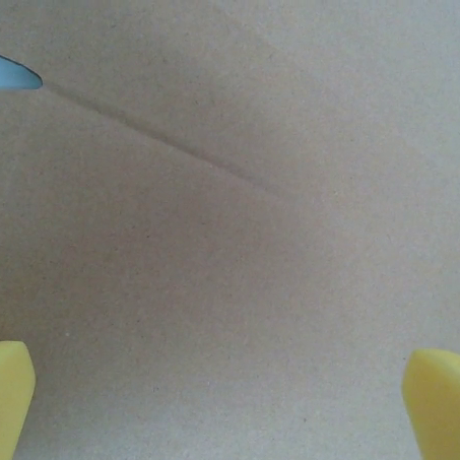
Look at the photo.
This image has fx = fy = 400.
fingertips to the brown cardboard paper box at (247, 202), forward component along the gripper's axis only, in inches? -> Looks like 3 in.
